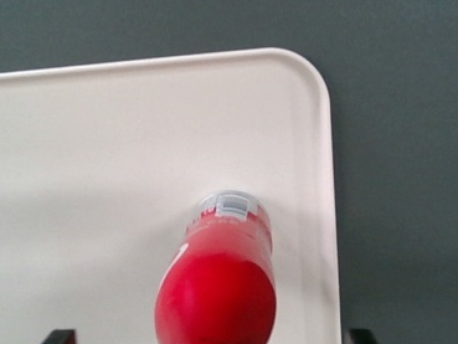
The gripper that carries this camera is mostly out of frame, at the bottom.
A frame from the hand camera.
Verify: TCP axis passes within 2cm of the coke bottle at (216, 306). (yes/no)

yes

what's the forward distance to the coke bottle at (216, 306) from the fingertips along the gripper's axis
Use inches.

~0.4in

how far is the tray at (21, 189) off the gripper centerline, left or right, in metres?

0.129m left

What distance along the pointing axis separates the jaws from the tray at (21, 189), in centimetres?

~15.4cm

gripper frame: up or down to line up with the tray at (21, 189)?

up

